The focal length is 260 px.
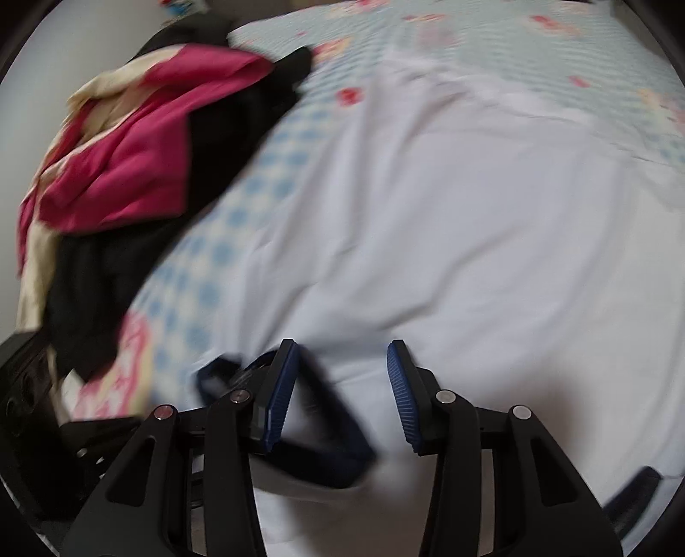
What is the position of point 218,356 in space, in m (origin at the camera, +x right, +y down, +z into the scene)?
(-0.067, 0.043, 0.131)

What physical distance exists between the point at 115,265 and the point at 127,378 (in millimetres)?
106

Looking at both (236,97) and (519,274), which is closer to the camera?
(519,274)

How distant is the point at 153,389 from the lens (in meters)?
0.132

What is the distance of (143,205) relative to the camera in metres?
0.173

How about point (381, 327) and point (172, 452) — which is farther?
point (381, 327)

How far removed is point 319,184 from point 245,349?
0.347 feet

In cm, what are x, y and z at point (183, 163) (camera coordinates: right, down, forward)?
(-12.6, -9.2, 16.9)

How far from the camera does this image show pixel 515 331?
9.7 centimetres

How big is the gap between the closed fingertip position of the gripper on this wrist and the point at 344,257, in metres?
0.047

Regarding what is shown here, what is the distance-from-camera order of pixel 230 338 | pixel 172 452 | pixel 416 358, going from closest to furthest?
pixel 172 452
pixel 416 358
pixel 230 338

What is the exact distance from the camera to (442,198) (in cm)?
14.0

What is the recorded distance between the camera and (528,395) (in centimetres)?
8.2

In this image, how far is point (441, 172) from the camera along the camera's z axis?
14.8cm

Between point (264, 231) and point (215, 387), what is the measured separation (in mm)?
97

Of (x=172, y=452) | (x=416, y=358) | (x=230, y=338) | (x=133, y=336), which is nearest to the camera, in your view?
(x=172, y=452)

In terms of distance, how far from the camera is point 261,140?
0.212 m

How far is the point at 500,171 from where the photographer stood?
0.137 meters

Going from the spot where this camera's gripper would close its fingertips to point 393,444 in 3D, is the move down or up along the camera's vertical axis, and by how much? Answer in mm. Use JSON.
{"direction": "down", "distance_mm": 32}

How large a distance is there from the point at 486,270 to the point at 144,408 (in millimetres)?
227

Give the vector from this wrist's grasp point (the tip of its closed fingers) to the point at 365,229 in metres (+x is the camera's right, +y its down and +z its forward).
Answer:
(0.013, -0.064, 0.012)

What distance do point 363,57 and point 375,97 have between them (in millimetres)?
159

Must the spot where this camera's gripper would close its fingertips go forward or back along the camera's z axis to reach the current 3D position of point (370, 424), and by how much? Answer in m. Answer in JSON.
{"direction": "back", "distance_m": 0.031}

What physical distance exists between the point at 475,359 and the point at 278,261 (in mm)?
109

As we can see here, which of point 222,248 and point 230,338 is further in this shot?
point 222,248

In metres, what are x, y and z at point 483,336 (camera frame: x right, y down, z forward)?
(0.064, 0.026, 0.102)

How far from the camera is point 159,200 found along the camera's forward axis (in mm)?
181
